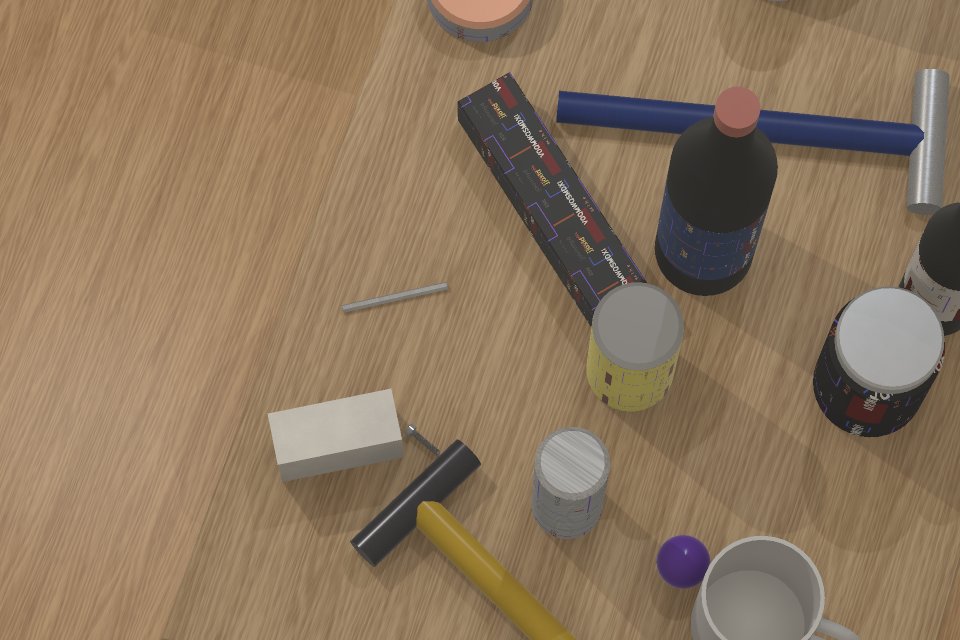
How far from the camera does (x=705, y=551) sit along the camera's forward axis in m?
2.146

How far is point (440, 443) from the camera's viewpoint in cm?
220.2

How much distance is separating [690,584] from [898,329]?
241 millimetres

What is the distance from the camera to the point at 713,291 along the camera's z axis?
2.226 metres

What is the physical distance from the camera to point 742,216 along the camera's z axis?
206.3 centimetres

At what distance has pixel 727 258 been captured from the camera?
2152mm

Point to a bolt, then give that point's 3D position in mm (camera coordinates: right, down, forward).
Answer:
[420, 439], at (-45, 89, 2195)

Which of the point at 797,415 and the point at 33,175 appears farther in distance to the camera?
the point at 33,175

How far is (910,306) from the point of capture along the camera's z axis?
6.886 ft

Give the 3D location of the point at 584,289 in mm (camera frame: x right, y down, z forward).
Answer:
(78, -23, 2193)

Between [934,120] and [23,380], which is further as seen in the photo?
[23,380]

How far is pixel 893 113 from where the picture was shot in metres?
2.279

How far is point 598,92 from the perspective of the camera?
2.284 m

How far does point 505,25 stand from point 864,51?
28.3 cm

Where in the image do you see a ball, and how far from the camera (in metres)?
[683,561], 2.136 metres

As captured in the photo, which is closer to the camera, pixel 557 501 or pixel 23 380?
pixel 557 501

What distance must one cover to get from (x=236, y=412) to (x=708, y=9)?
889mm

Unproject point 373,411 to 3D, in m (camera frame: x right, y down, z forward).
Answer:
(-0.078, 0.067, 2.153)

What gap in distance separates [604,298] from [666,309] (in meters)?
0.045
